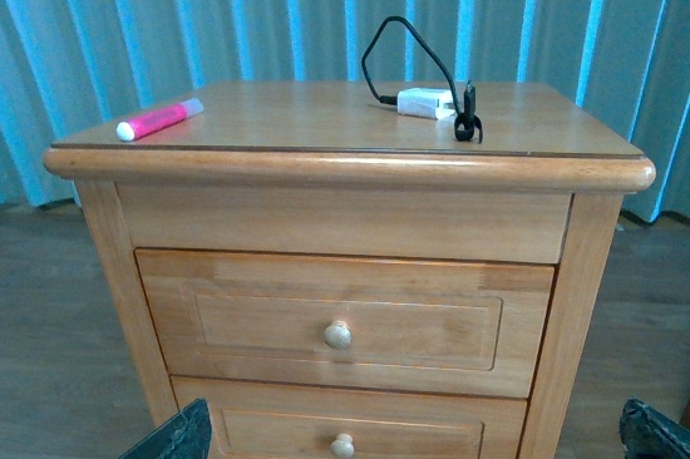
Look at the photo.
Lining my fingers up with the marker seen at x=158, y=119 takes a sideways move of 19.5 cm left.
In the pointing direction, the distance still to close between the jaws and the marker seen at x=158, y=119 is 38.9 cm.
